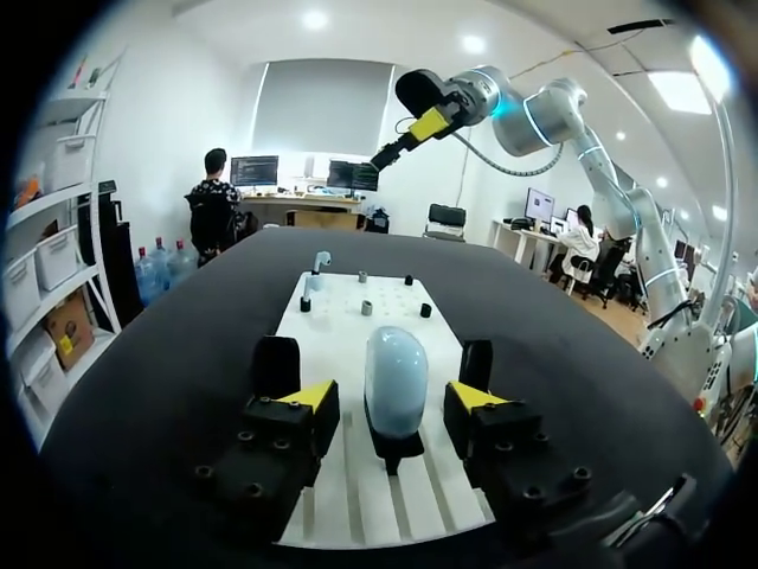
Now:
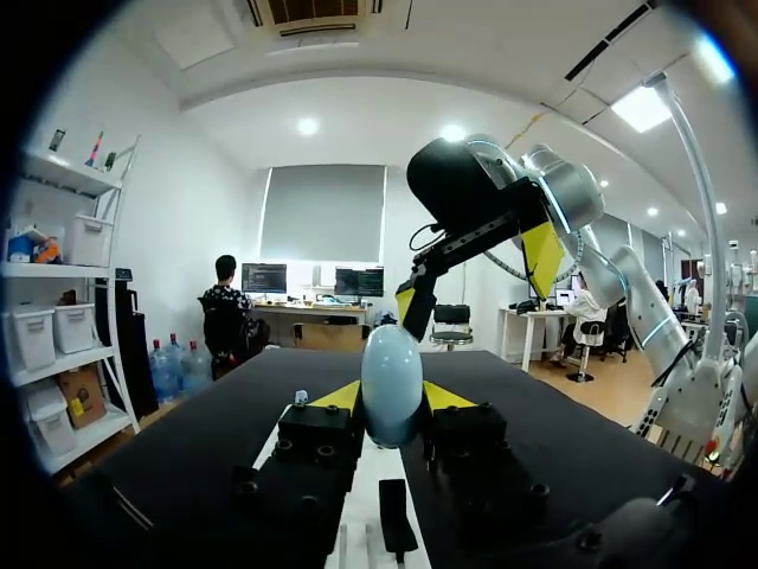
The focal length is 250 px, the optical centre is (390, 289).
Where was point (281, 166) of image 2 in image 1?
[279, 60]
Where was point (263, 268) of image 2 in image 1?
[253, 161]
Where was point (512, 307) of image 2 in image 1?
[506, 221]
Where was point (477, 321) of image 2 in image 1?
[470, 229]
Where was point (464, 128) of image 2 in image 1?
[489, 42]
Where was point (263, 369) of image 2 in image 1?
[265, 243]
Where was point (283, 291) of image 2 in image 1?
[274, 182]
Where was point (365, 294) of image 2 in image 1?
[358, 187]
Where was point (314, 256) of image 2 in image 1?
[308, 148]
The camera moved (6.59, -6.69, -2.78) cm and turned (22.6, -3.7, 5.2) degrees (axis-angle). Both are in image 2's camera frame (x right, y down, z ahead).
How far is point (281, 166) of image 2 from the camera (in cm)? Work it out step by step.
Match in image 1: (279, 60)
Lens distortion: too large to triangulate
Estimated depth ≈ 278.5 cm
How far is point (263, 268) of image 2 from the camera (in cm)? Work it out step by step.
Match in image 1: (253, 161)
Lens distortion: too large to triangulate
Estimated depth ≈ 260.3 cm
